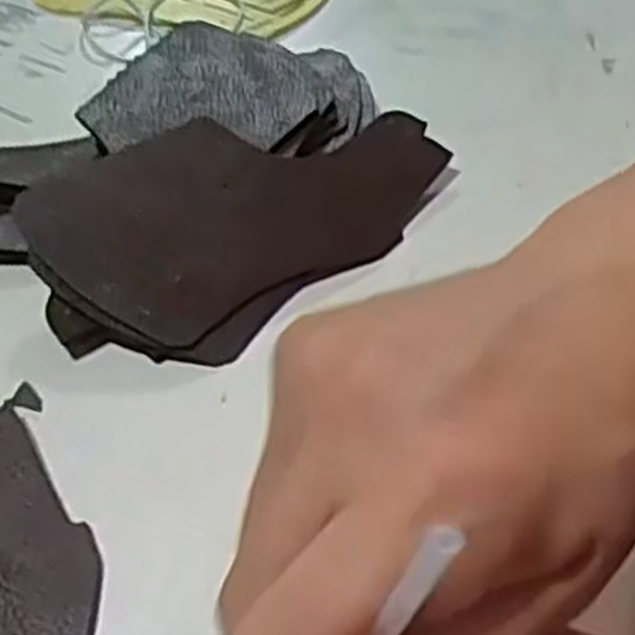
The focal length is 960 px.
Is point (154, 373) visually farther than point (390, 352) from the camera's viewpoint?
Yes

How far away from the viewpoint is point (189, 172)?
321mm

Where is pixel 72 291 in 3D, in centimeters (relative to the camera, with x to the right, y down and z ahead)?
(-7.5, -0.8, 29.6)

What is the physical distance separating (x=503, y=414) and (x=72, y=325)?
0.556 ft

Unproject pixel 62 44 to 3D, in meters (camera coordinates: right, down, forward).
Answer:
(-0.109, -0.117, 0.409)

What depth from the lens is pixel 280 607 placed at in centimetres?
15.5

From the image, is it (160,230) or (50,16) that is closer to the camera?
(160,230)

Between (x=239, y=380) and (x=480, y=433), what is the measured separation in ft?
0.472

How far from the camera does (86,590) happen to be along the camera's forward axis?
0.811ft

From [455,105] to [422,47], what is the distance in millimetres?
48

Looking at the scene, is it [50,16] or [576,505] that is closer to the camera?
[576,505]

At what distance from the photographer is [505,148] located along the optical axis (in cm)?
37.5

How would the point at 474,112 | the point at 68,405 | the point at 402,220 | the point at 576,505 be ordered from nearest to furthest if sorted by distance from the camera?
the point at 576,505, the point at 68,405, the point at 402,220, the point at 474,112

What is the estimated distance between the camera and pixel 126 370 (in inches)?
11.66

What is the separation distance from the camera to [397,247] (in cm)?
33.3

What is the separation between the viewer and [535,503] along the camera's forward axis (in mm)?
156

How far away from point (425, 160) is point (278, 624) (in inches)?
9.21

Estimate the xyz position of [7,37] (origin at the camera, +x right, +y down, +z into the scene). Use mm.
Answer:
(-133, -121, 411)

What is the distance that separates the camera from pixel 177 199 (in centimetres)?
31.5

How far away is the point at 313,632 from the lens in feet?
0.484

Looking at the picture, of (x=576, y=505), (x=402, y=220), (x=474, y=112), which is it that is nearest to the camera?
(x=576, y=505)

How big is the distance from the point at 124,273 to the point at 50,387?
0.136 feet

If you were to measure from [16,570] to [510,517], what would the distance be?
0.145 meters
